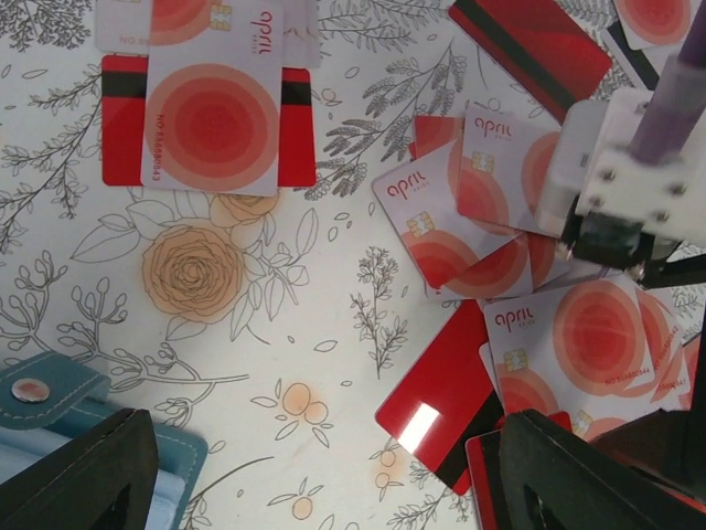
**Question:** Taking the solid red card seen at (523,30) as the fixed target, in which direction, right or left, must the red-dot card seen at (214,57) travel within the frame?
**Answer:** right

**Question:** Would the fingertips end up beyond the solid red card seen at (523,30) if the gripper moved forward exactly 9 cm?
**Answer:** No.

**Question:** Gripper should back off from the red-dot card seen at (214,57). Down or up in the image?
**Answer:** down

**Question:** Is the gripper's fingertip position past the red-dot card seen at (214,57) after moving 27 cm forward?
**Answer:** Yes.

